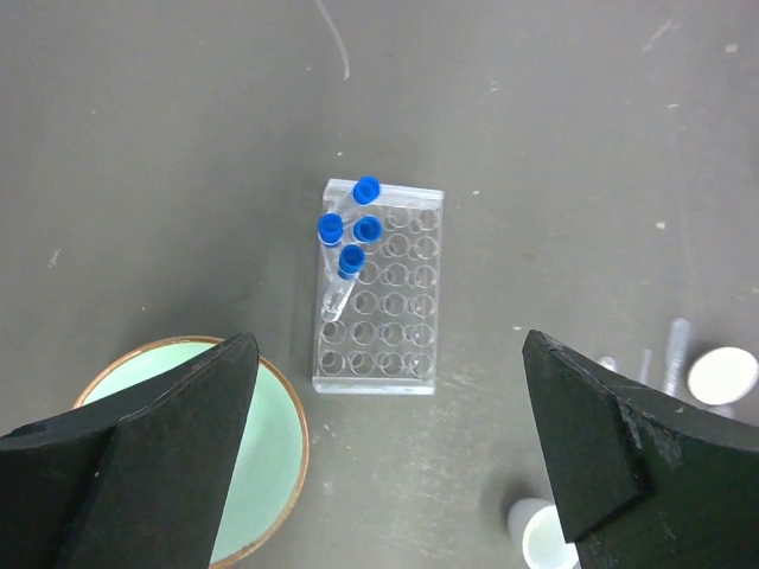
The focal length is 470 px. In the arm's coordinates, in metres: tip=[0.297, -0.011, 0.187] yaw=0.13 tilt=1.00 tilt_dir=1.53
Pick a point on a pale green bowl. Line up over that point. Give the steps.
Pale green bowl: at (273, 459)
Spot straight below the gripper: (327, 340)
Gap right in the picture ≈ -0.034 m
Gap up in the picture ≈ -0.069 m
Picture right, in the arm's axes = (cos(yaw), sin(yaw)) = (cos(0.13), sin(0.13)) = (0.992, 0.130)
Picture up, in the arm's axes = (-sin(yaw), cos(yaw)) = (-0.130, 0.992)
Move = gap right * picture right + gap up * picture up = -0.034 * (0.992, 0.130) + (-0.069) * (-0.130, 0.992) = (-0.025, -0.073) m
New position = tip + move = (0.297, -0.011) + (-0.025, -0.073) = (0.272, -0.084) m
Distance to move = sqrt((-0.025)^2 + (-0.073)^2) = 0.077 m
Lined up already (within 0.02 m)? 0.077 >= 0.02, so no
